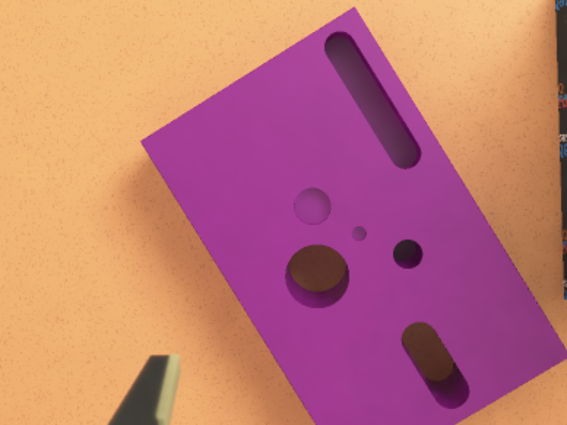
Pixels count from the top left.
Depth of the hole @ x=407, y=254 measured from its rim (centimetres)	2.5 centimetres
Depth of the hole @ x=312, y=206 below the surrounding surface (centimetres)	0.4 centimetres
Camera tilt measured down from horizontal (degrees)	85 degrees
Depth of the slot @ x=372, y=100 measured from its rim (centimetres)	1.7 centimetres
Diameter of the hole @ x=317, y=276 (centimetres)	3.0 centimetres
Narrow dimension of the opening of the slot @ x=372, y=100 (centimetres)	1.5 centimetres
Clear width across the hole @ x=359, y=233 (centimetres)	0.7 centimetres
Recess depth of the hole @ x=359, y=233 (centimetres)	0.3 centimetres
